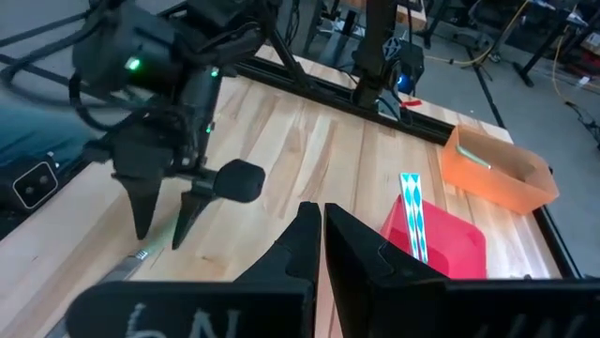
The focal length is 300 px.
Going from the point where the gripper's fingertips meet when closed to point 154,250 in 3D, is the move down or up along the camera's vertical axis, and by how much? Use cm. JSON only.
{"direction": "down", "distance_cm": 7.8}

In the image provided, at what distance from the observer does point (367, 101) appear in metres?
0.652

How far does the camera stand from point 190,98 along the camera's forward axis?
29.3 centimetres

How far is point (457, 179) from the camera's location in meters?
0.566

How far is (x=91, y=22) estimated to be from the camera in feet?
0.799

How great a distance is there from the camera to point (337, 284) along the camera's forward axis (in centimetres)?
8.8

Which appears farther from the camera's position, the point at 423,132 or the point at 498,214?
the point at 423,132

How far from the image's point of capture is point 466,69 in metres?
3.475

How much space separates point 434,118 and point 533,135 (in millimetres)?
2714

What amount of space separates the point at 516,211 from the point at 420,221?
288 millimetres

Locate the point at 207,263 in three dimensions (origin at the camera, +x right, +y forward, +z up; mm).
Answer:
(-106, 357, -113)

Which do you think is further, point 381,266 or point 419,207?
point 419,207

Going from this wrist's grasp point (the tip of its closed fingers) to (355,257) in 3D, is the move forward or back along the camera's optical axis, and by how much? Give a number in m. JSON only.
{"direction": "back", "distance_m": 0.037}

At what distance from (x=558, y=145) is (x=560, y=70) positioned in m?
2.200

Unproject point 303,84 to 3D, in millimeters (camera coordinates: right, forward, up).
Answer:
(11, 656, 177)

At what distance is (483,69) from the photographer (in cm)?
363.3

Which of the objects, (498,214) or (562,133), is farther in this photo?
(562,133)

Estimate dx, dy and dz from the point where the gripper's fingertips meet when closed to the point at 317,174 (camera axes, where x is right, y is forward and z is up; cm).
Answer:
(2.1, 40.0, 0.6)

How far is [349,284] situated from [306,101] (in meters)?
0.607

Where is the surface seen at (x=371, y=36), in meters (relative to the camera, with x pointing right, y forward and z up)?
(0.130, 0.538, 0.231)

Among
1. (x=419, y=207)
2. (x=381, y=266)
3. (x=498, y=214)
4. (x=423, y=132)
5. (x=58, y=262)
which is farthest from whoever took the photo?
(x=423, y=132)

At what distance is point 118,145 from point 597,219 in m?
2.851

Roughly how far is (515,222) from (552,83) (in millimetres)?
4601

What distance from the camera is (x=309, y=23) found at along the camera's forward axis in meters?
2.165

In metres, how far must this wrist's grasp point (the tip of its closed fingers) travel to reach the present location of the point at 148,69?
0.223

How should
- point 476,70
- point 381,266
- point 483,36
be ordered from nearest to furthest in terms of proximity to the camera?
1. point 381,266
2. point 476,70
3. point 483,36

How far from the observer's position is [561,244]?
19.98 inches
